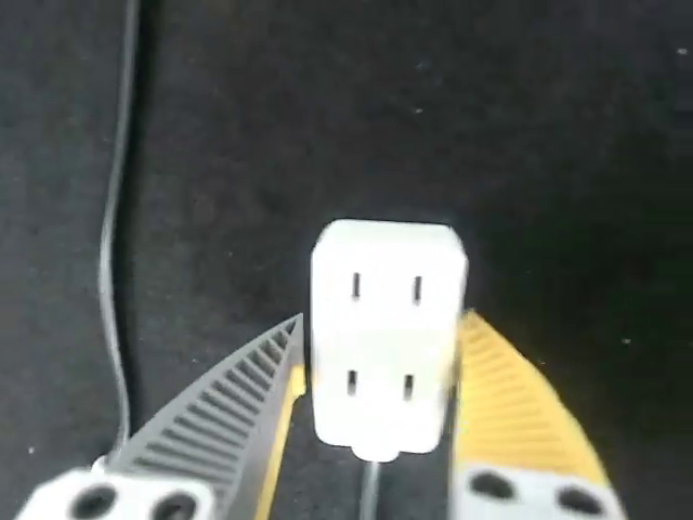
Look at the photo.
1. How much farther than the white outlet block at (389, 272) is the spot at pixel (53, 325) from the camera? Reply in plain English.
The spot at pixel (53, 325) is farther by 2.5 inches.
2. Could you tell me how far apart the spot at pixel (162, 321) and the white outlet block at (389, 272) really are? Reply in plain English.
They're about 3.6 inches apart.
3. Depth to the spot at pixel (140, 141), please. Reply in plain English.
Around 6.2 inches.
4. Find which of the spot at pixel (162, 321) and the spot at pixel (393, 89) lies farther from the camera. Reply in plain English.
The more distant is the spot at pixel (162, 321).
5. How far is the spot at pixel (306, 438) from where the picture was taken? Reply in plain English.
Depth: 6.5 inches.
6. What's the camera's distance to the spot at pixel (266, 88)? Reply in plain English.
Close to 5.8 inches.
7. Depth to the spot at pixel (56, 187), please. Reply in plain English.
About 6.5 inches.
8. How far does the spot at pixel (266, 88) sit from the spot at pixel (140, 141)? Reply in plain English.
About 1.8 inches.
